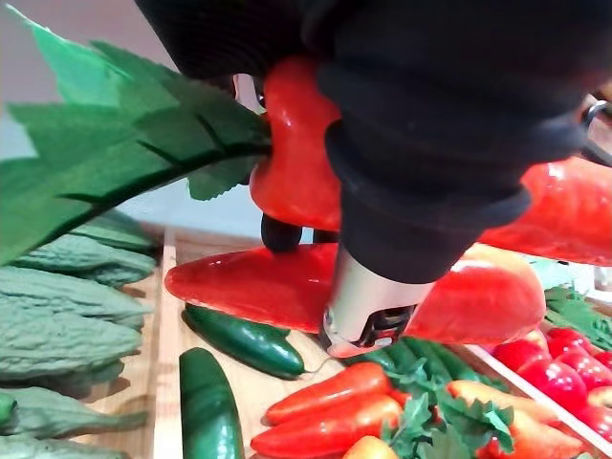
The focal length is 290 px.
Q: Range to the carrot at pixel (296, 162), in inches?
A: 3.3 inches
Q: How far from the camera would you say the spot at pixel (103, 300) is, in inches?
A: 9.4 inches
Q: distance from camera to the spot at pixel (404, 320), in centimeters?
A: 9.1 centimeters
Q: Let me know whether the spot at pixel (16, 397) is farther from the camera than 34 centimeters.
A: No
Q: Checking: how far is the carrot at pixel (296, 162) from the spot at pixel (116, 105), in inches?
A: 1.8 inches
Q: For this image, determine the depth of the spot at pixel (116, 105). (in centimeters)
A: 7.1 centimeters
